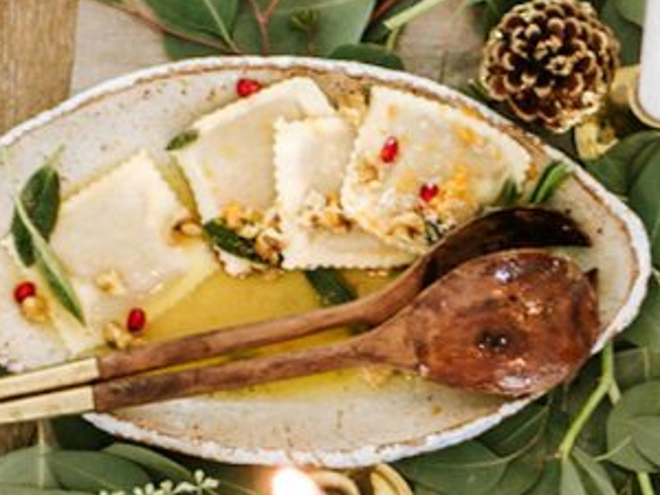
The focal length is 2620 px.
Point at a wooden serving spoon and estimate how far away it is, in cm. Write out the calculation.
Location: (427, 339)
Edges: (93, 401), (595, 309)
Size in the image = √((595 − 93)² + (401 − 309)²) = 510 px
Physical size ≈ 20.2 cm
Depth = focal length × physical size ÷ size in the image = 2620 × 20.2 ÷ 510 = 103.8 cm
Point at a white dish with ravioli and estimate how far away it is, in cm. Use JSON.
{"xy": [232, 210], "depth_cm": 107.6}
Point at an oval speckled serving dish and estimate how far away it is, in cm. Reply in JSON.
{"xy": [269, 412], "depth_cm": 107.8}
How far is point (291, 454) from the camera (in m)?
1.064
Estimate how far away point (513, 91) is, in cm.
105.2
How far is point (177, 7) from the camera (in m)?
1.095
